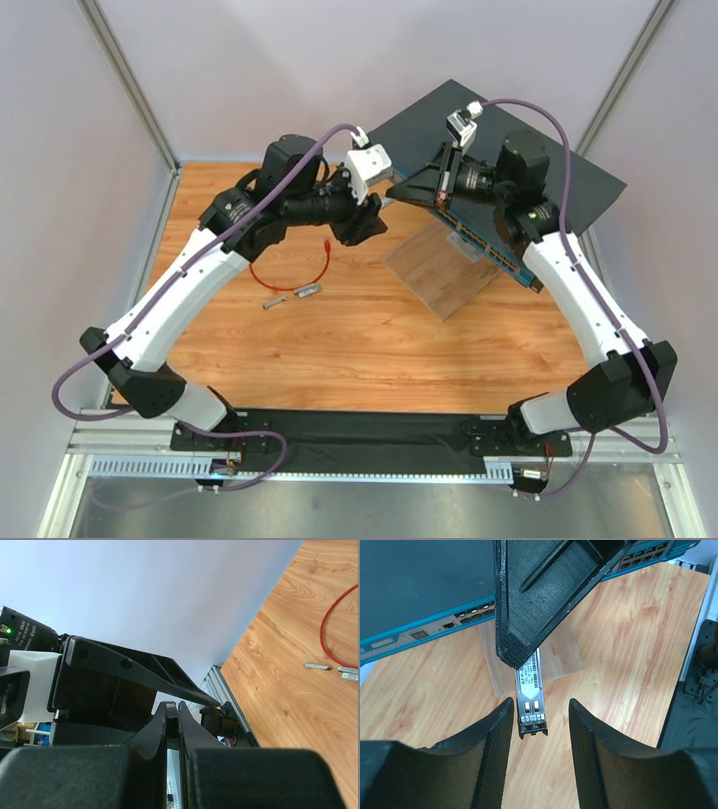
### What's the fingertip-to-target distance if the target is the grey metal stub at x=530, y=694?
37 millimeters.

